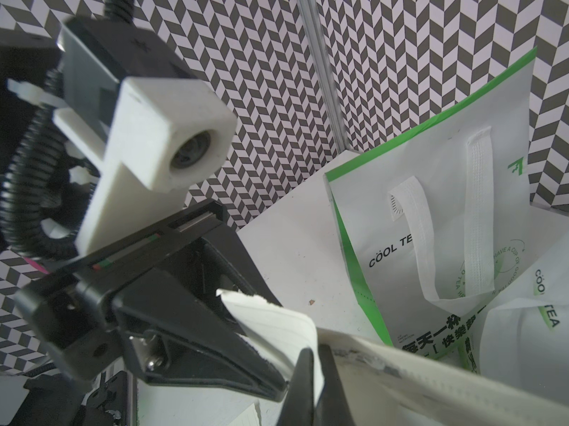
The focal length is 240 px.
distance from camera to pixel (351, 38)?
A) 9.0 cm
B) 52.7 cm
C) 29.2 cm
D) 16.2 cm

B

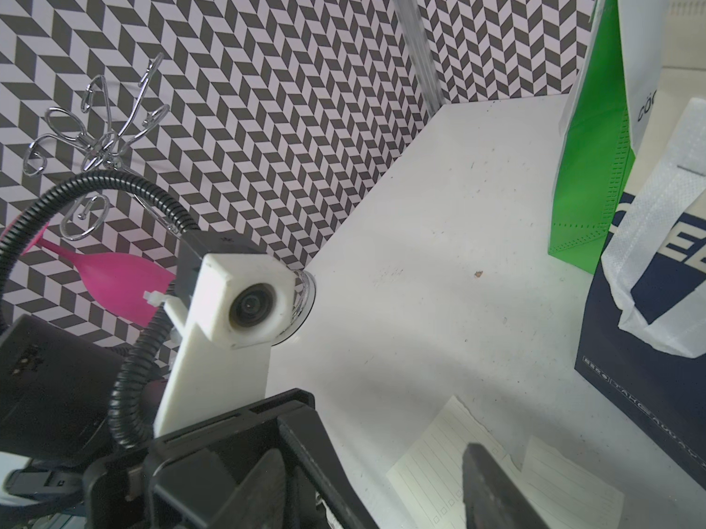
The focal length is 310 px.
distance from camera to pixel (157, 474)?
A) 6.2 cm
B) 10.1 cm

B

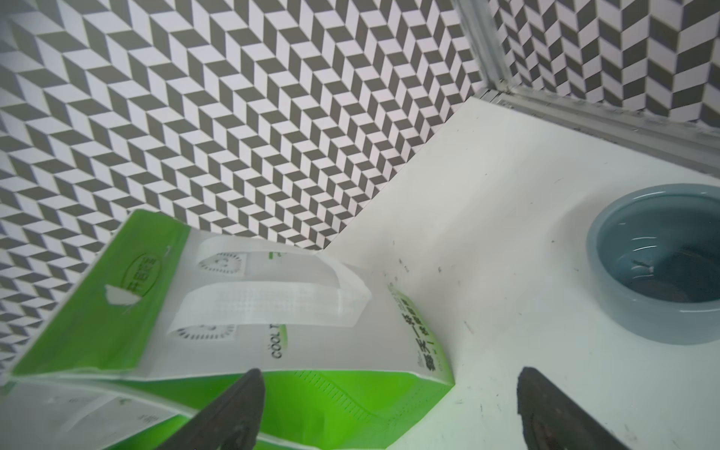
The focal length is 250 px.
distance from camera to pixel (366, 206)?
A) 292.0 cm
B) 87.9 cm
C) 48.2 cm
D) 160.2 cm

C

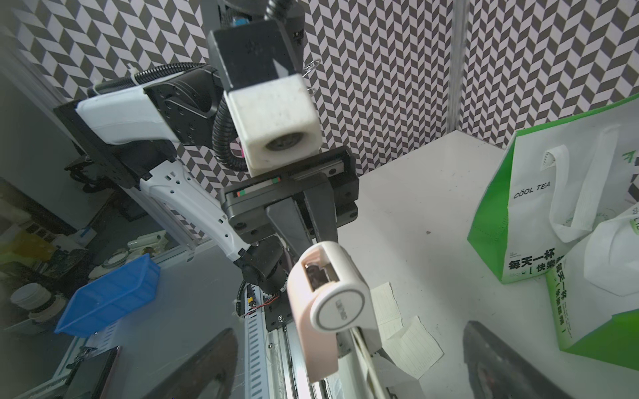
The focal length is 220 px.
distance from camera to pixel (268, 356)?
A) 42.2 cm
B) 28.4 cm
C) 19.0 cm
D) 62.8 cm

A

